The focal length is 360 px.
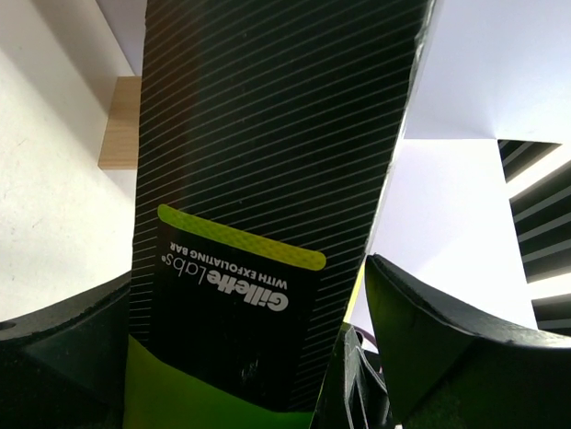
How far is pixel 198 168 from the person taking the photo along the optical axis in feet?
0.32

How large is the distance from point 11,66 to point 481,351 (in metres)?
0.53

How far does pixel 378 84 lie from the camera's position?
0.09m

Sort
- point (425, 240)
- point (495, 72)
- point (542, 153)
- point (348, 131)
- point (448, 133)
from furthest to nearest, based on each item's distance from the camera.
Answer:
point (542, 153) > point (448, 133) > point (425, 240) > point (495, 72) > point (348, 131)

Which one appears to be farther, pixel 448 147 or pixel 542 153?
pixel 542 153

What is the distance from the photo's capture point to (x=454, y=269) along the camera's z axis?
91.1 cm

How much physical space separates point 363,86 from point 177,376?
3.54 inches

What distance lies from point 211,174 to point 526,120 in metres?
1.11

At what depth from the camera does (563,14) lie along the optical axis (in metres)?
0.65

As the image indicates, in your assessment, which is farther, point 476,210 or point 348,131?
point 476,210

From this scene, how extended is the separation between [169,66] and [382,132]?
0.191 feet

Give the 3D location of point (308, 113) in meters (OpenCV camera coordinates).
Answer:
(0.006, -0.026, 0.092)

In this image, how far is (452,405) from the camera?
7.3 cm

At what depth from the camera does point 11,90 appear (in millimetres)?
412

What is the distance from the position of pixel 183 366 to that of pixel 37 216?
0.46m

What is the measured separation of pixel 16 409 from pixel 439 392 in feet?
0.27

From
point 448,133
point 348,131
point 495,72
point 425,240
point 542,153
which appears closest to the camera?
point 348,131

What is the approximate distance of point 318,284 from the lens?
0.312ft

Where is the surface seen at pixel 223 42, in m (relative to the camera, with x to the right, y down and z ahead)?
(-0.016, -0.044, 0.092)

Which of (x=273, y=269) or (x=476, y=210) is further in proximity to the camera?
(x=476, y=210)

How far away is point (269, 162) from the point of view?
0.10m

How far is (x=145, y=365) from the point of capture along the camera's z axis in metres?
0.10

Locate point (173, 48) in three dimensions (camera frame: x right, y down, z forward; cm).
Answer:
(-2.9, -4.3, 9.4)
